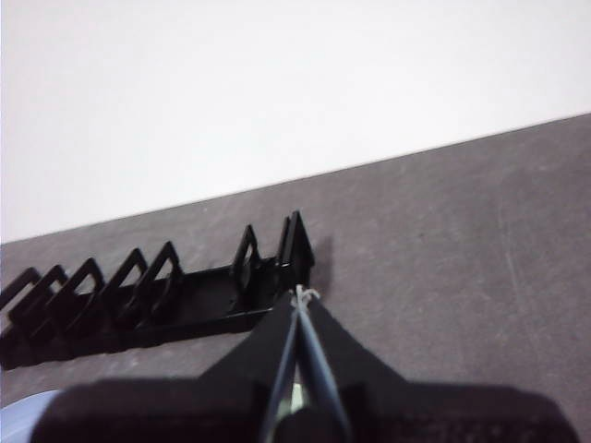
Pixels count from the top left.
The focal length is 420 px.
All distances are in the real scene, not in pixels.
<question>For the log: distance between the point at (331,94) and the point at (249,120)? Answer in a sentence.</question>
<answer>The actual distance between the point at (331,94) and the point at (249,120) is close to 158 millimetres.</answer>
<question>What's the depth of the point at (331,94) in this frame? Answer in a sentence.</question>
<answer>From where the picture was taken, the point at (331,94) is about 737 millimetres away.</answer>
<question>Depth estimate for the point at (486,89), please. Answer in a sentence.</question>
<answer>The point at (486,89) appears at a camera distance of 708 millimetres.</answer>
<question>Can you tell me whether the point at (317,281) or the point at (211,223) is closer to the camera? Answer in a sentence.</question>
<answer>Of the two, the point at (317,281) and the point at (211,223), the one nearest the camera is the point at (317,281).</answer>
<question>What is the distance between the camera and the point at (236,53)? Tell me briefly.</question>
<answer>The point at (236,53) sits 719 millimetres from the camera.</answer>
